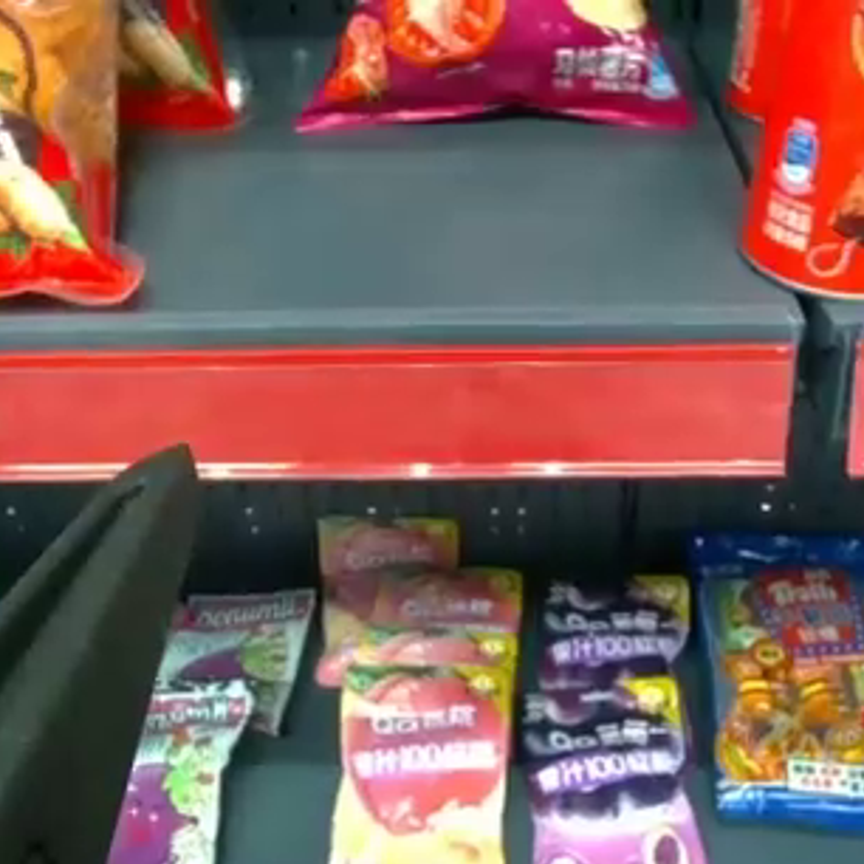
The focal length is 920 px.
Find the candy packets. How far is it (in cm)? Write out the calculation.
Position in the image: (577, 749)
Opposite edges: (520, 749), (683, 737)
Span in pixels = sqrt((683 - 520)**2 + (749 - 737)**2) = 163 px
True span ~ 11.1 cm
Depth = focal length * true span / span in pixels = 920 * 11.1 / 163 = 62.7 cm
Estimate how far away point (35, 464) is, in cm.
28.4
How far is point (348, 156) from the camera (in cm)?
37.1
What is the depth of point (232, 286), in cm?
28.6
